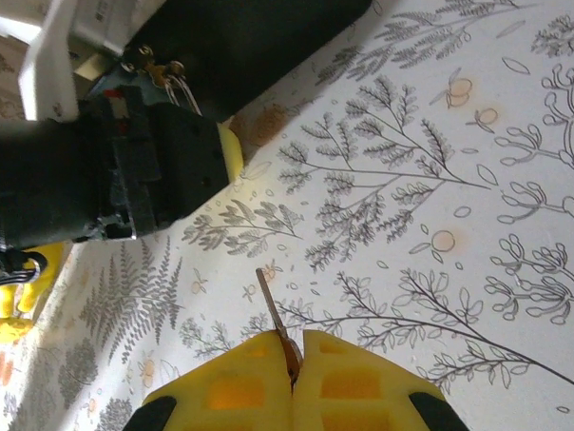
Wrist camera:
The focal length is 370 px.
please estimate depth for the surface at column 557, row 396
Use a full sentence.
In this image, the depth of the surface at column 557, row 396 is roughly 11.4 cm.

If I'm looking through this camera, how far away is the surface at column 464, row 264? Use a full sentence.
The depth of the surface at column 464, row 264 is 14.2 cm.

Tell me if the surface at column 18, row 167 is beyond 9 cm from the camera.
Yes

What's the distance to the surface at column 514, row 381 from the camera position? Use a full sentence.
The z-distance from the camera to the surface at column 514, row 381 is 12.2 cm.

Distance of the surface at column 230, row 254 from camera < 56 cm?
Yes

